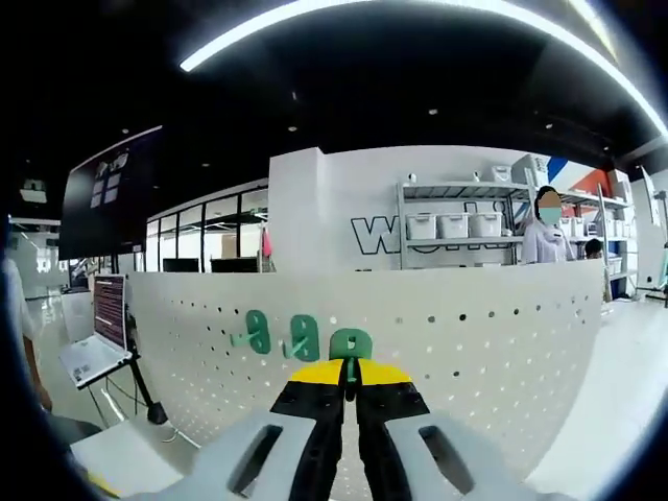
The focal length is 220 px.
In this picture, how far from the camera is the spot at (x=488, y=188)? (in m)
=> about 2.0 m
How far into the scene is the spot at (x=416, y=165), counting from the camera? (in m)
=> about 2.5 m
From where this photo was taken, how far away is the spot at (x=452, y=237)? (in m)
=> about 2.0 m
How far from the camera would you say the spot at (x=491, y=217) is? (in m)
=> about 1.8 m
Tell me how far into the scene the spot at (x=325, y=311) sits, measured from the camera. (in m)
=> about 0.2 m
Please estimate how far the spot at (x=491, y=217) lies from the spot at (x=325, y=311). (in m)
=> about 2.3 m
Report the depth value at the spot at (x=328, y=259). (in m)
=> about 2.8 m
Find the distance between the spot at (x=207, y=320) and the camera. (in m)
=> about 0.2 m
